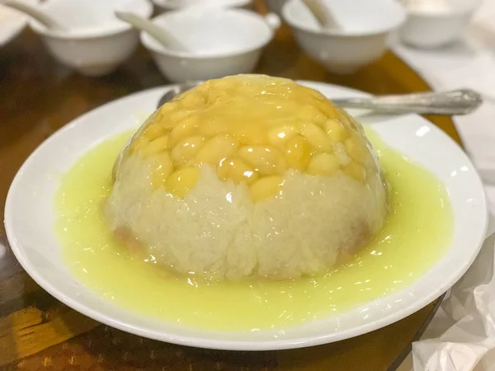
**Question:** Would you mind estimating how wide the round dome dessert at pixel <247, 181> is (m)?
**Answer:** 0.162 m

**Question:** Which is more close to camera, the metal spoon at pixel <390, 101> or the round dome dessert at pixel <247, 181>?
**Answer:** the round dome dessert

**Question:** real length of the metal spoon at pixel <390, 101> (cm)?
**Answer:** 24.1 cm

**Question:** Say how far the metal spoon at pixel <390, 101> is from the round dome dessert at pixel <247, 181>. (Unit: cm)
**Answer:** 19.8 cm

